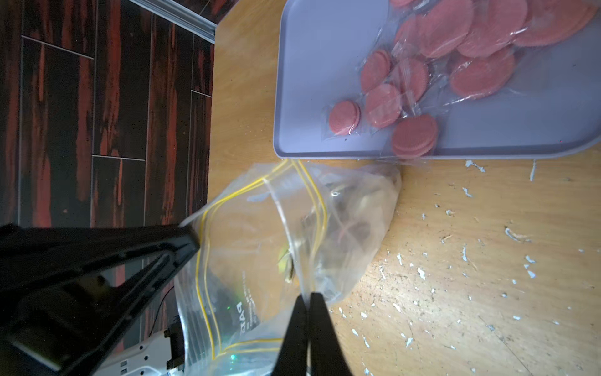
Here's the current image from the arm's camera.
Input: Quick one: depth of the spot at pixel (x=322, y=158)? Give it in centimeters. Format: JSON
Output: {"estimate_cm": 32.0}
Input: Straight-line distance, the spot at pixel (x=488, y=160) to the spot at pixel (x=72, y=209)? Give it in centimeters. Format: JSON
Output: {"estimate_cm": 84.3}
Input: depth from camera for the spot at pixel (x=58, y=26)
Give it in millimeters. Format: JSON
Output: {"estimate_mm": 503}
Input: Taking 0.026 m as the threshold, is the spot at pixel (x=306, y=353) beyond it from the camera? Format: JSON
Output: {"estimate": true}
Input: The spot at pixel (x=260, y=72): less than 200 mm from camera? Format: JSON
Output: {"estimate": false}
